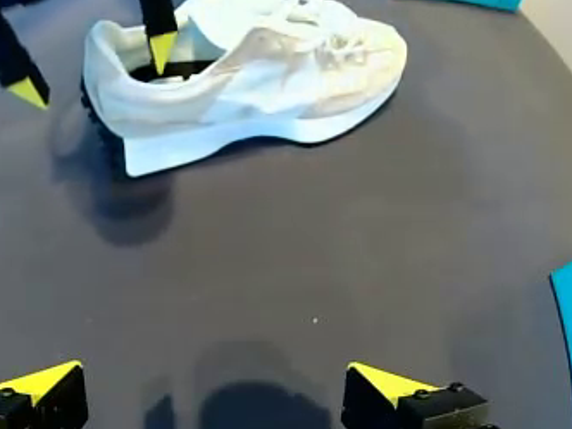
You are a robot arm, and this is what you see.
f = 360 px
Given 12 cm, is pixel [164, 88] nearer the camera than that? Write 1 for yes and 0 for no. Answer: 0
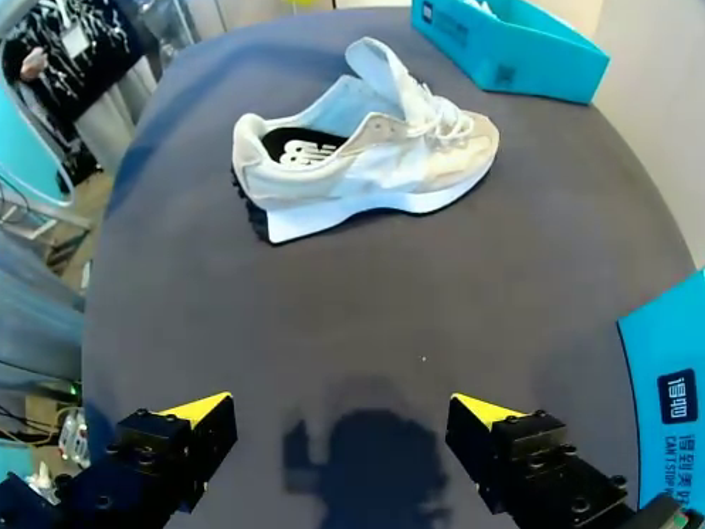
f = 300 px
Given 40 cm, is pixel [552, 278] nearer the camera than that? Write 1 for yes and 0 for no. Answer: 1
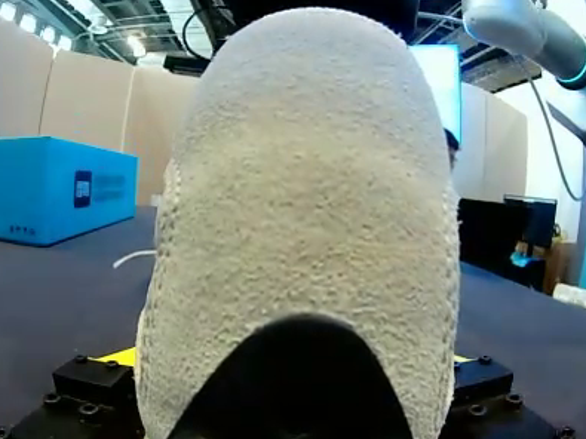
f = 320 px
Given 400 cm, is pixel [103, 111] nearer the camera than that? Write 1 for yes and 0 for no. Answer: 1
